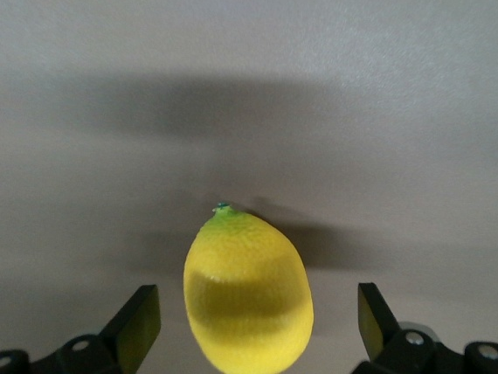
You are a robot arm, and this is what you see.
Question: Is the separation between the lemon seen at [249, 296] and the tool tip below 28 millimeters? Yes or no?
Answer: yes

